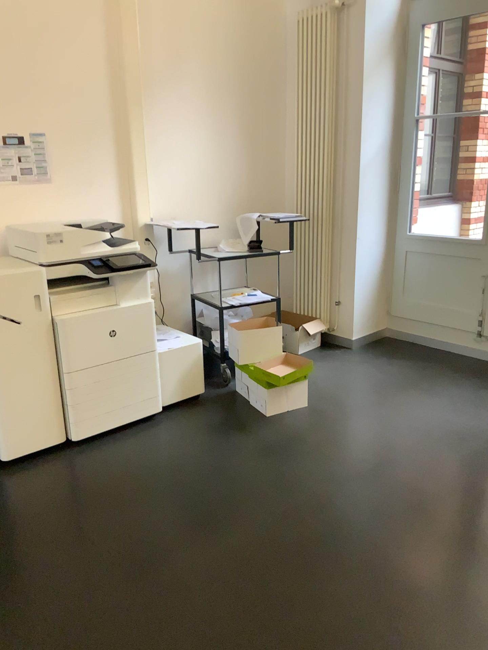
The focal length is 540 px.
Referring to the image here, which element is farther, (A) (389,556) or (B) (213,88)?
(B) (213,88)

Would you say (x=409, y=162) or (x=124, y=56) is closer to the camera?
(x=124, y=56)

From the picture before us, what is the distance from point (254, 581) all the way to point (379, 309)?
3114 millimetres

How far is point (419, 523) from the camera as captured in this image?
2281mm

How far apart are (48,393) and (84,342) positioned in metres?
0.33

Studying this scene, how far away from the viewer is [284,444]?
9.71ft

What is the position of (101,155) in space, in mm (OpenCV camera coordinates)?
(-938, -1083, 3590)

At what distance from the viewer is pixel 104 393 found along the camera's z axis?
121 inches

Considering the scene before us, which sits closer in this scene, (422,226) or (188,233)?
(188,233)

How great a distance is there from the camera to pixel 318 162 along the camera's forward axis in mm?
4371

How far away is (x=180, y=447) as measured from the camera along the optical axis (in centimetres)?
295

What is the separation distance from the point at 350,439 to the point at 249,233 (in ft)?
5.80

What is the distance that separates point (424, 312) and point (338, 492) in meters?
2.37

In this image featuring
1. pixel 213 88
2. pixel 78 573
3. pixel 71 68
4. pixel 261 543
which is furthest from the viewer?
pixel 213 88

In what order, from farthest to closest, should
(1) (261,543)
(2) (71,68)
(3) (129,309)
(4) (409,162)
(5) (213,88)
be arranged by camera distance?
1. (4) (409,162)
2. (5) (213,88)
3. (2) (71,68)
4. (3) (129,309)
5. (1) (261,543)

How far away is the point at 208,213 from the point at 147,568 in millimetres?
2859

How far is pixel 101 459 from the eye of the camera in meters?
2.83

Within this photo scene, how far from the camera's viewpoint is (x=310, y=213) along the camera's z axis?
15.0 ft

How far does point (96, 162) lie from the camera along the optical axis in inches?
141

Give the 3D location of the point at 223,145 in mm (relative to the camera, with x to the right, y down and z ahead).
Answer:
(-151, -1361, 4246)

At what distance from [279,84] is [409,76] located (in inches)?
40.6

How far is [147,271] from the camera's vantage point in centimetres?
306

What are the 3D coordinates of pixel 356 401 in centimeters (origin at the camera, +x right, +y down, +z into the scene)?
(72, 53, 347)
